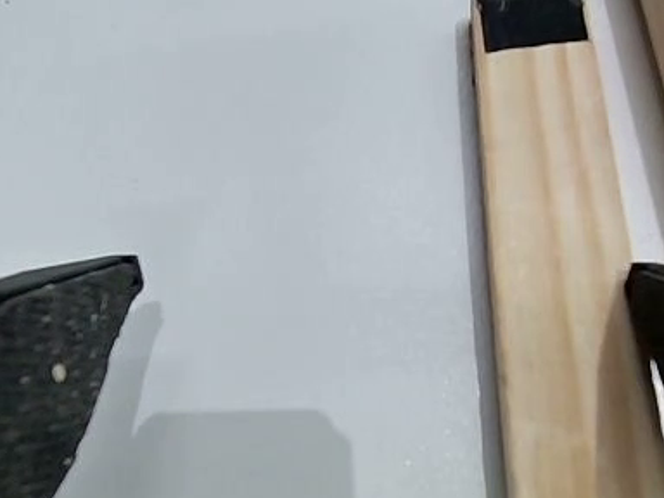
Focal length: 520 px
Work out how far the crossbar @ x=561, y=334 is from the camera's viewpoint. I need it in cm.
9.3 cm
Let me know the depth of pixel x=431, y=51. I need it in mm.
141 mm
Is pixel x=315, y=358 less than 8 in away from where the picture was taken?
yes
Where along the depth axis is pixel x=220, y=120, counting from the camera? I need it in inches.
5.8 in
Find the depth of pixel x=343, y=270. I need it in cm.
12.3 cm
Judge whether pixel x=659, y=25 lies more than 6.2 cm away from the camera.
yes
